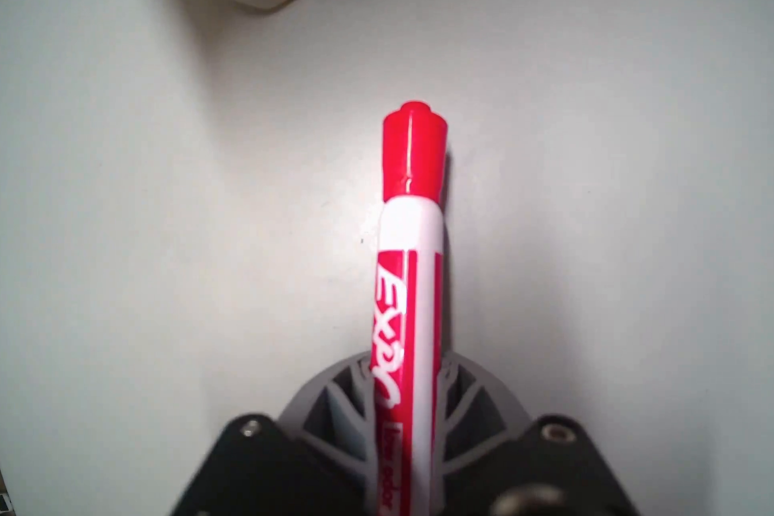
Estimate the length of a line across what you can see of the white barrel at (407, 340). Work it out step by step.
Actual span ≈ 1.8 cm
Edge pixels: (371, 338), (442, 342)
Apparent span = √((442 - 371)² + (342 - 338)²) = 71 px
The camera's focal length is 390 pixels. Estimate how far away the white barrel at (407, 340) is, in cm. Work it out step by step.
Depth = focal length · actual span / apparent span = 390 · 1.8 / 71 = 9.9 cm
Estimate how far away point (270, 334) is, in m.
0.122
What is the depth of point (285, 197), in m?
0.125
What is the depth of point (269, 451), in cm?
6.8
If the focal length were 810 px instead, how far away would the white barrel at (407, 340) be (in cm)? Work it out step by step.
Depth = focal length · actual span / apparent span = 810 · 1.8 / 71 = 20.5 cm
